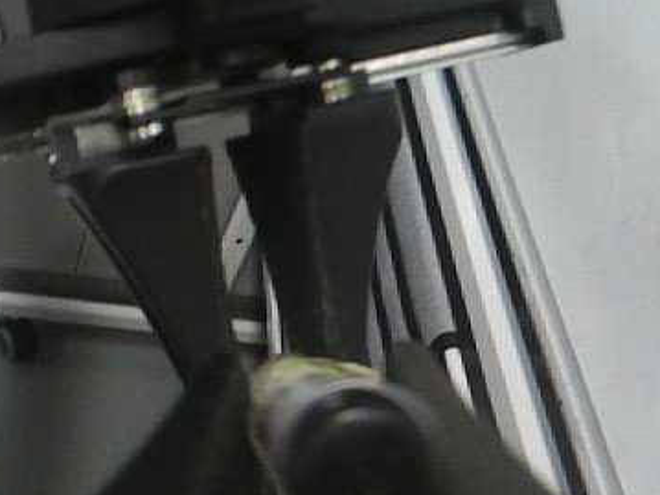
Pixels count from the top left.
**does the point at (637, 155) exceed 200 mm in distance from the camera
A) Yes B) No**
A

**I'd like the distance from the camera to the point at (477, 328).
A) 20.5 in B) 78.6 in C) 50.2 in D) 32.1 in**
A

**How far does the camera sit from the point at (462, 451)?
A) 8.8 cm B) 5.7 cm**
A

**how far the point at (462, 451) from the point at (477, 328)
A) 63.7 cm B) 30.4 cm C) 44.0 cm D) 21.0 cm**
C

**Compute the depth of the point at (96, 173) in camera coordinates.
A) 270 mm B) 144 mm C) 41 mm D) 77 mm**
B

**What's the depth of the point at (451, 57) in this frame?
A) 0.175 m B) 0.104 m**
A

